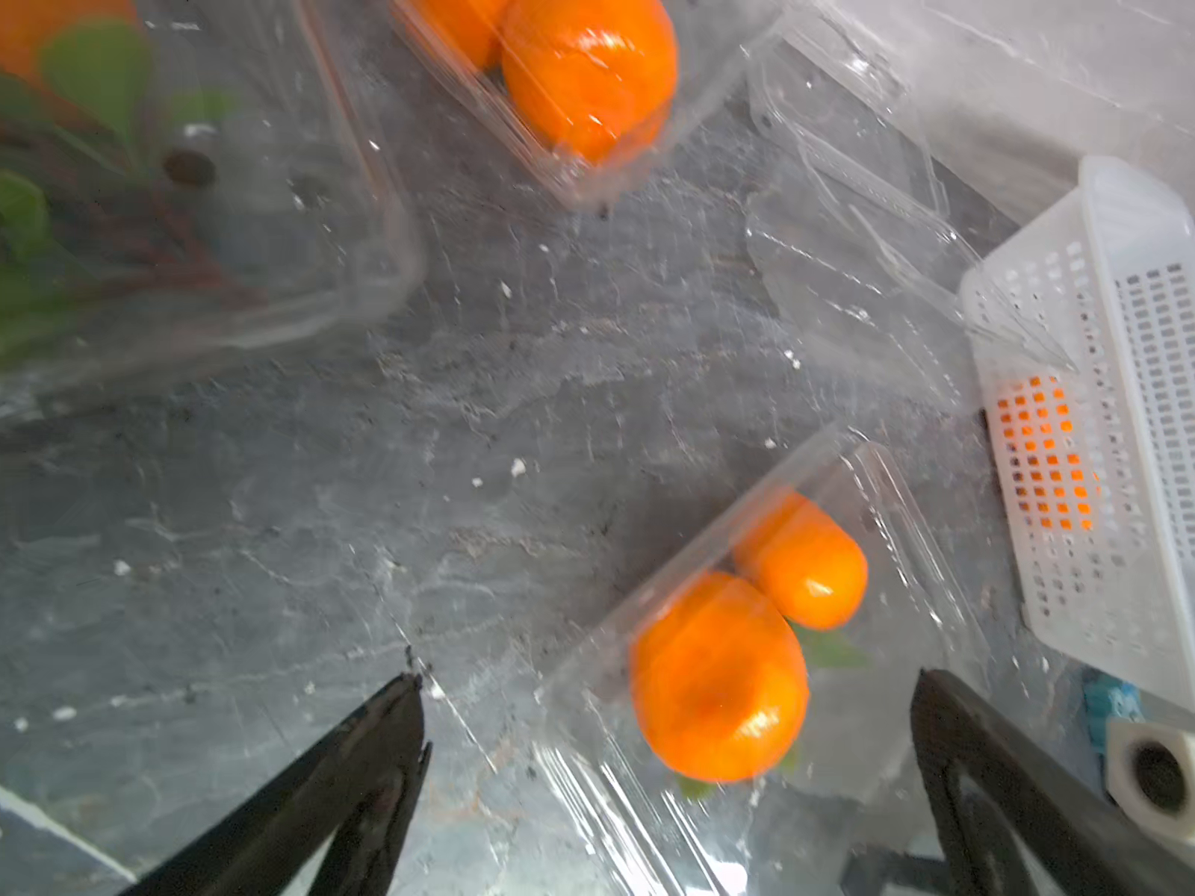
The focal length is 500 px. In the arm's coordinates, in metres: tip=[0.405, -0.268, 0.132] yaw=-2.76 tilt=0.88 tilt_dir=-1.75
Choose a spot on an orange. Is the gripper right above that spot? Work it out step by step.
Orange: at (716, 658)
Going straight down, the gripper lands at: (507, 640)
Offset right in the image ≈ 0.056 m
Offset up in the image ≈ -0.003 m
Image right, in the arm's axes = (cos(yaw), sin(yaw)) = (cos(-2.76), sin(-2.76)) = (-0.928, -0.372)
Image up, in the arm's axes = (-sin(yaw), cos(yaw)) = (0.372, -0.928)
Move = offset right × image right + offset up × image up = 0.056 × (-0.928, -0.372) + (-0.003) × (0.372, -0.928) = (-0.053, -0.018) m
New position = tip + move = (0.405, -0.268) + (-0.053, -0.018) = (0.352, -0.286) m
Length of the move = √((-0.053)² + (-0.018)²) = 0.056 m
Lined up (within 0.02 m)? 0.056 ≥ 0.02, so no
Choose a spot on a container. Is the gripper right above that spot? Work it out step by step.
Container: at (766, 832)
Going straight down, the gripper lands at: (507, 640)
Offset right in the image ≈ 0.128 m
Offset up in the image ≈ -0.089 m
Image right, in the arm's axes = (cos(yaw), sin(yaw)) = (cos(-2.76), sin(-2.76)) = (-0.928, -0.372)
Image up, in the arm's axes = (-sin(yaw), cos(yaw)) = (0.372, -0.928)
Move = offset right × image right + offset up × image up = 0.128 × (-0.928, -0.372) + (-0.089) × (0.372, -0.928) = (-0.152, 0.035) m
New position = tip + move = (0.405, -0.268) + (-0.152, 0.035) = (0.253, -0.233) m
Length of the move = √((-0.152)² + 0.035²) = 0.156 m
Lined up (within 0.02 m)? 0.156 ≥ 0.02, so no
